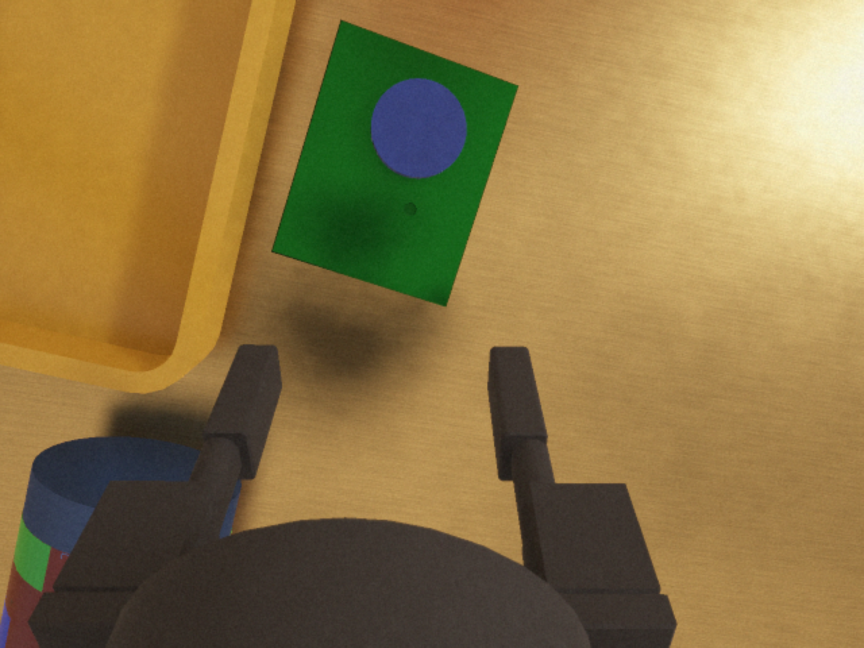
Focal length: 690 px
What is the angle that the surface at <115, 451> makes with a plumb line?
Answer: 0°.
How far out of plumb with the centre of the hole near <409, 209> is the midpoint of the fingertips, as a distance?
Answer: 0.04 m.
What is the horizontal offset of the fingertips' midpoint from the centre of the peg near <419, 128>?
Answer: 0.07 m.
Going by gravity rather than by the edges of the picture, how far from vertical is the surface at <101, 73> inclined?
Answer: 90°.
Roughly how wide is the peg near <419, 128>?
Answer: 0.03 m.
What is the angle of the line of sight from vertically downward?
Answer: 10°.
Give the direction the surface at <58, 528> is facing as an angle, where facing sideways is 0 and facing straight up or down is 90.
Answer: 65°.
